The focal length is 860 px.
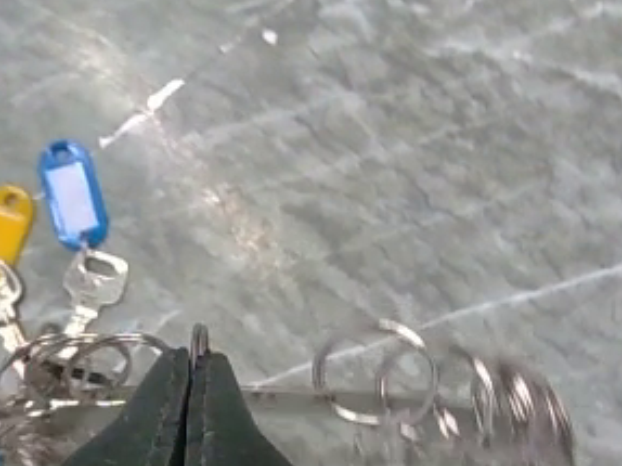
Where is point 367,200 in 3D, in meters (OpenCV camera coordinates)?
(0.022, -0.013, 0.356)

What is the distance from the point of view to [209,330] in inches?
13.37

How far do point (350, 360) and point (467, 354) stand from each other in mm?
46

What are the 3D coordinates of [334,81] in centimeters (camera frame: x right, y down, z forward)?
(0.9, -6.4, 36.9)

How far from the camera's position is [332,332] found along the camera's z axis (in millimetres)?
342

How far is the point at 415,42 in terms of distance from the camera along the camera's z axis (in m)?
0.37

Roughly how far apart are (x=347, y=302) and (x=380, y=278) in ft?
0.05

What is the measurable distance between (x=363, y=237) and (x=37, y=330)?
138 mm

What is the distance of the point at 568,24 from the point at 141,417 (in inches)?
12.62

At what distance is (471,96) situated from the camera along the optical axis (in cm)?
36.8

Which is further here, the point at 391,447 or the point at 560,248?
the point at 560,248

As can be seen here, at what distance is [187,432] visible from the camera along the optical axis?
104 mm

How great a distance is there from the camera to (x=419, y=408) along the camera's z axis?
0.34m

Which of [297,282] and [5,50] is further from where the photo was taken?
[5,50]

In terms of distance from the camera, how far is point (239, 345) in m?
0.34

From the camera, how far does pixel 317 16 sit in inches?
14.80

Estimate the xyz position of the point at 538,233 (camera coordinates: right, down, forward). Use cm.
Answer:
(9.1, 0.0, 35.5)

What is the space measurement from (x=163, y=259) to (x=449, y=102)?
5.37 inches

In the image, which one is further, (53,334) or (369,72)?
(369,72)

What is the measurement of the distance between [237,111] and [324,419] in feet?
0.44

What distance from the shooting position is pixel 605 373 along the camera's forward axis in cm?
34.1
